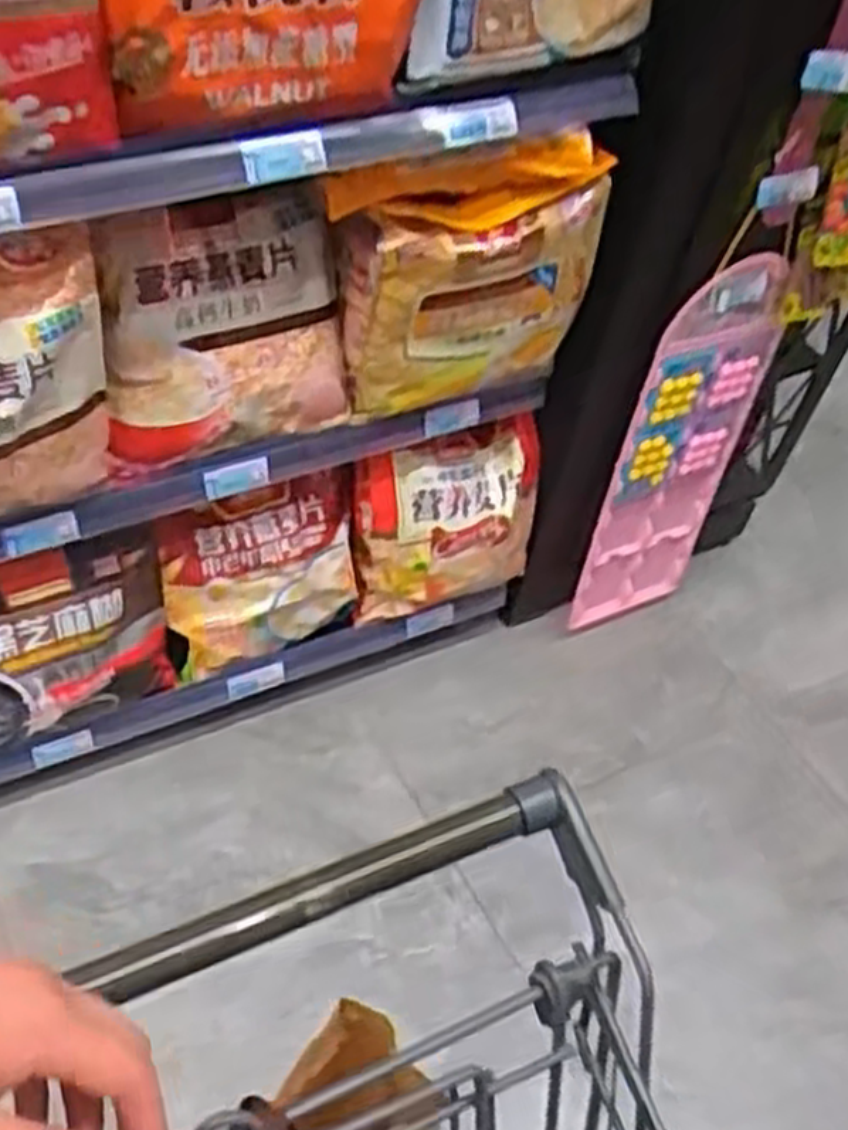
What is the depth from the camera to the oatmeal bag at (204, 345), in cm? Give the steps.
Opposite edges: (195, 202), (237, 442)
Physical size parallel to the image plane ≈ 27.9 cm
Apparent size = sqrt((237 - 195)^2 + (442 - 202)^2) = 244 px
Focal length ≈ 1100 px
Distance from the camera = focal length * physical size / apparent size = 1100 * 27.9 / 244 = 125.8 cm
